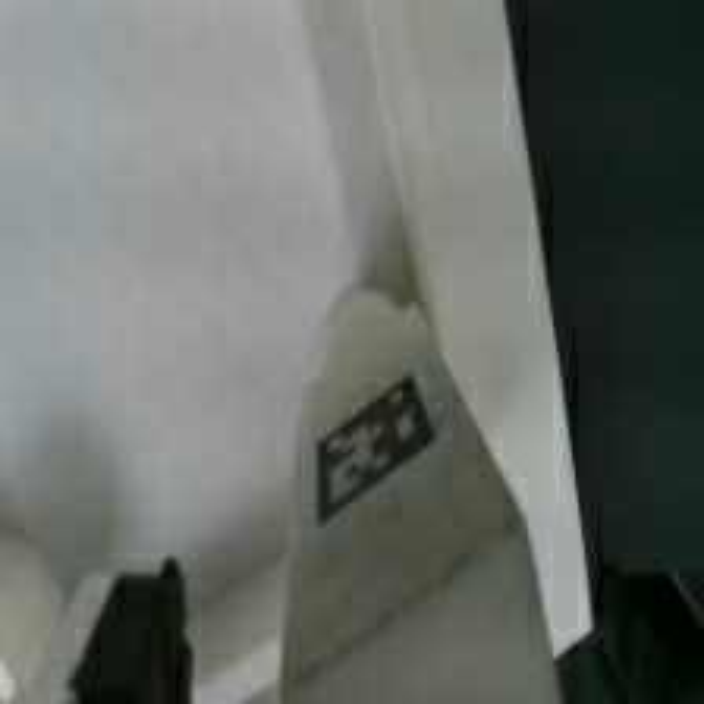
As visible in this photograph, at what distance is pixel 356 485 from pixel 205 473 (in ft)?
0.29

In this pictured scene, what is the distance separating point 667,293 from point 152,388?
0.15 m

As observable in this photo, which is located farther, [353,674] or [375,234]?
[375,234]

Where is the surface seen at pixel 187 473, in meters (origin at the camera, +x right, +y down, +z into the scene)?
(-0.050, 0.021, 0.147)

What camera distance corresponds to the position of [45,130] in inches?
5.13

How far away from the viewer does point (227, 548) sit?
15.1 cm

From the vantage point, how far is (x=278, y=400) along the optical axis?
14.6 centimetres

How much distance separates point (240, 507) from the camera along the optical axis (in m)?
0.15

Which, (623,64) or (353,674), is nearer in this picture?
(353,674)

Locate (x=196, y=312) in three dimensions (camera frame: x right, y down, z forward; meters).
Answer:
(-0.045, -0.005, 0.140)

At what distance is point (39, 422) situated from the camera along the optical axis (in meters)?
0.14

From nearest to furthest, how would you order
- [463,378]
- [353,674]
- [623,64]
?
[353,674] < [463,378] < [623,64]

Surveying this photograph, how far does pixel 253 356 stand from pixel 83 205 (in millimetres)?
50

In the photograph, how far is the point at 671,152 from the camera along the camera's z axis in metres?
0.15

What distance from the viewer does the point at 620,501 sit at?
16.1 cm

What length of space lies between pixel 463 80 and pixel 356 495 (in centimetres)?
6.5

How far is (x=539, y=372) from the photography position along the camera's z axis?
0.12m

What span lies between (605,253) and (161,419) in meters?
0.13

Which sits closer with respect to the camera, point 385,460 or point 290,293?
point 385,460

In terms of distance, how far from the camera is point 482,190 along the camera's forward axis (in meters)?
0.11

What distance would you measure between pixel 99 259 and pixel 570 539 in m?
0.13

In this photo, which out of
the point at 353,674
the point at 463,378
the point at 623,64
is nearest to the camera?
the point at 353,674

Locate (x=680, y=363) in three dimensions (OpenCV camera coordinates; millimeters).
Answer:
(101, 3, 156)
